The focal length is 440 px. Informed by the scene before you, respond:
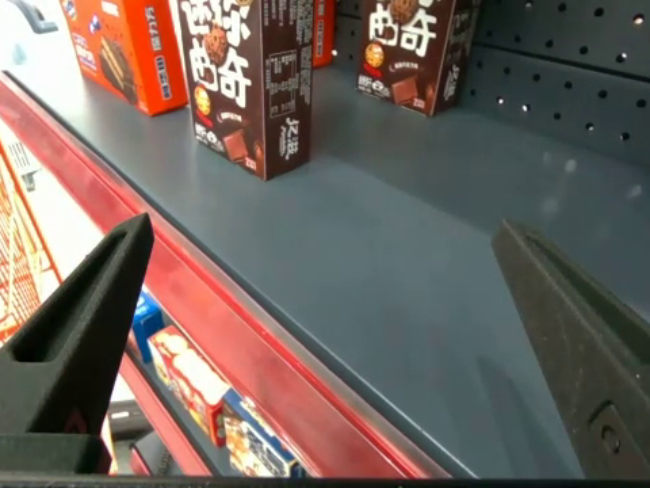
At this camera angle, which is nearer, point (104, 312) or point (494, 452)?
point (104, 312)

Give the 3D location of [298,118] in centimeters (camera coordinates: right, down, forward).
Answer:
(-1.9, -9.0, 31.4)

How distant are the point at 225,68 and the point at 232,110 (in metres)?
0.028

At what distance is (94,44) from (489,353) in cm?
43.5

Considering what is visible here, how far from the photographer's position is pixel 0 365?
0.069 meters

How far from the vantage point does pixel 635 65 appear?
32.9 centimetres

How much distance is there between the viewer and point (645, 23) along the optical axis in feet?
1.038

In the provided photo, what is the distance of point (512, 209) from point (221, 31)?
0.225m

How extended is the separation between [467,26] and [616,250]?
225mm

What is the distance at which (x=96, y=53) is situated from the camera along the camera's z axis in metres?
0.414

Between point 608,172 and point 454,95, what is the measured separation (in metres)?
0.147

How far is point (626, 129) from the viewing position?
346 mm

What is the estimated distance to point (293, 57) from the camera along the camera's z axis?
0.284 metres

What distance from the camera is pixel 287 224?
283 millimetres

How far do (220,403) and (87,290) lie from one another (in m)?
0.452

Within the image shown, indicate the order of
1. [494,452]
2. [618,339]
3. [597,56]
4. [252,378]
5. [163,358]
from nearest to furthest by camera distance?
[618,339]
[494,452]
[252,378]
[597,56]
[163,358]

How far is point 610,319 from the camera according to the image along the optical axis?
0.298 feet

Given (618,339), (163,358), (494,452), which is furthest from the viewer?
(163,358)

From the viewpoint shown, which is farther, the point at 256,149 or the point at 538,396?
the point at 256,149

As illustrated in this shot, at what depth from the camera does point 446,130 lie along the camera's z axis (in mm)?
390

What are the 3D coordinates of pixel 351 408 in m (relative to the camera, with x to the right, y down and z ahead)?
(0.012, 0.075, 0.202)

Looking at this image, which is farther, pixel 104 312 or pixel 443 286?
pixel 443 286

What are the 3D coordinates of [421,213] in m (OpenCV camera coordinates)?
(0.064, -0.020, 0.297)
